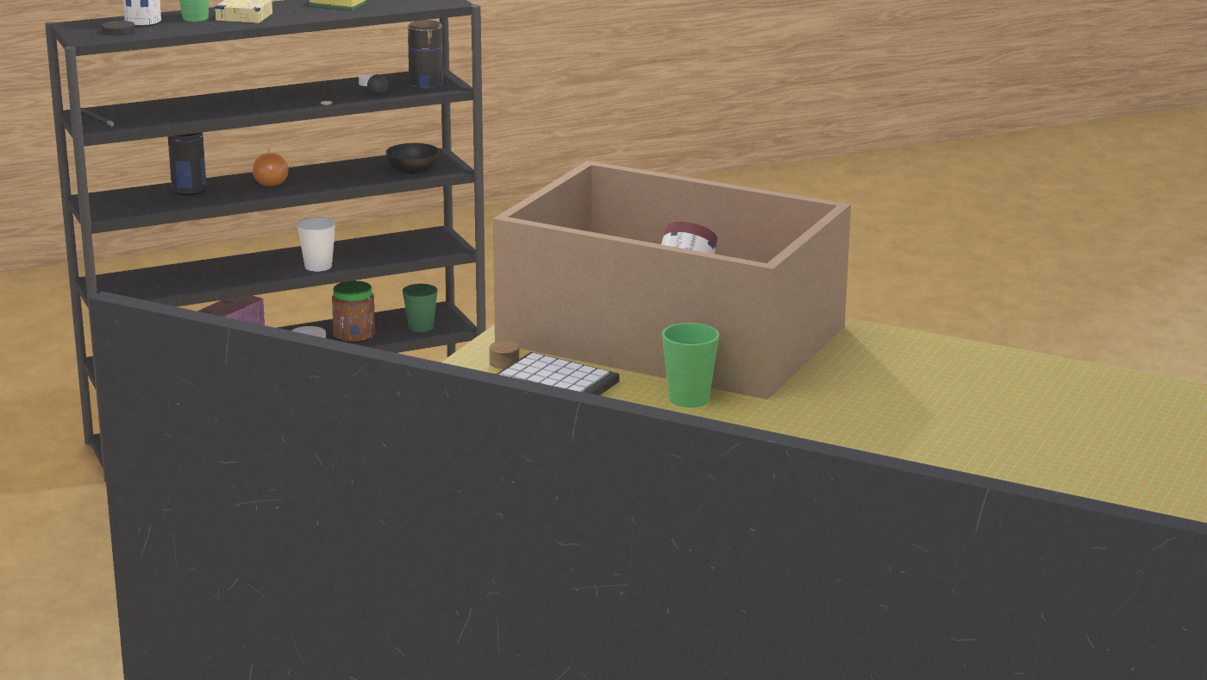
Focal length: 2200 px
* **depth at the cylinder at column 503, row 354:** 2.75 m
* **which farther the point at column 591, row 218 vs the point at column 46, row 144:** the point at column 46, row 144
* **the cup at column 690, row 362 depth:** 2.62 m
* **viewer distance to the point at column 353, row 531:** 2.08 m
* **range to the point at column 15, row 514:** 4.11 m
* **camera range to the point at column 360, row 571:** 2.10 m
